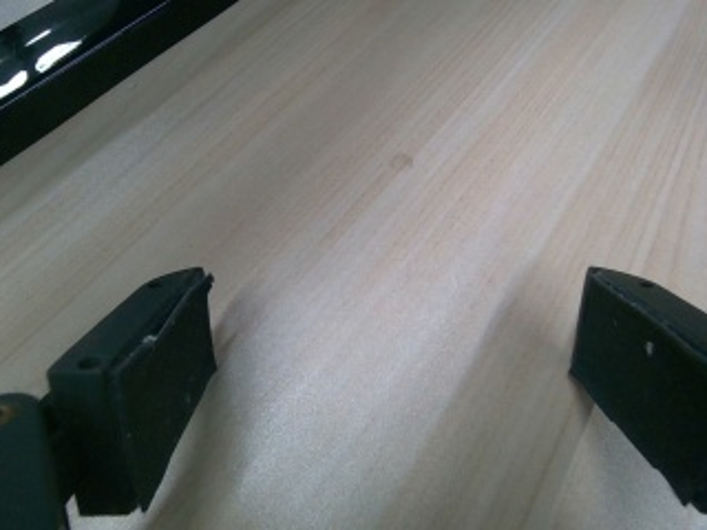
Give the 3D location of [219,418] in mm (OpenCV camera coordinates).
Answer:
(-27, 31, 97)

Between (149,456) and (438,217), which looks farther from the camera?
(438,217)

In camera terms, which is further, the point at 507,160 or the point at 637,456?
the point at 507,160

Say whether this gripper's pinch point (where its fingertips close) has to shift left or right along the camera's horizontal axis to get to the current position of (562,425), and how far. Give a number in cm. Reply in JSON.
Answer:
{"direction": "right", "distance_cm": 3.5}

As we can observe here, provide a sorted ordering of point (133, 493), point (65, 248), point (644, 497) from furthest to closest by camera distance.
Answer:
point (65, 248)
point (644, 497)
point (133, 493)

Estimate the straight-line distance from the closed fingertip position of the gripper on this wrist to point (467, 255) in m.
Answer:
0.022

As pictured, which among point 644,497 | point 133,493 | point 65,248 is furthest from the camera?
point 65,248

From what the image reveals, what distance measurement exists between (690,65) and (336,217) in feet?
0.415

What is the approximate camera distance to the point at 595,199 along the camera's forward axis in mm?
126

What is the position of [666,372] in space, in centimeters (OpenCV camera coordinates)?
(4.5, 1.5, 6.9)

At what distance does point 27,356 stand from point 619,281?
0.119m

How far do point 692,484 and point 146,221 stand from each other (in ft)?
0.391

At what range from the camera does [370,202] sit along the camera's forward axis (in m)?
0.124

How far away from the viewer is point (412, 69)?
148 mm

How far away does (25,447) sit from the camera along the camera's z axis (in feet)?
0.154

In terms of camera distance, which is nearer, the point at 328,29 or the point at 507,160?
the point at 507,160

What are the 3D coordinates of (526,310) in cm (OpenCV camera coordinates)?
(4.0, 1.0, 11.0)

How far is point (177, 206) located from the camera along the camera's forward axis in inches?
4.81

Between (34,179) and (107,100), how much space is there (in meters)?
0.032

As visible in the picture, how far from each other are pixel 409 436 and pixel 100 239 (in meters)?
0.087

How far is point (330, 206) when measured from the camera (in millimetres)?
123

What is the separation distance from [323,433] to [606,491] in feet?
0.183

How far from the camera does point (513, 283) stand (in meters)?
0.114

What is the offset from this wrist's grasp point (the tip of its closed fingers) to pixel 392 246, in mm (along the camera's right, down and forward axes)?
(1, -12, 4)

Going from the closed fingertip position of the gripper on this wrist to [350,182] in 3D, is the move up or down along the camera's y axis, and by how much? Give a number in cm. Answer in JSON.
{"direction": "up", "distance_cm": 2.9}

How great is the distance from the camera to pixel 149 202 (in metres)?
0.122

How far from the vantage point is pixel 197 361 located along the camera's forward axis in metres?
0.083
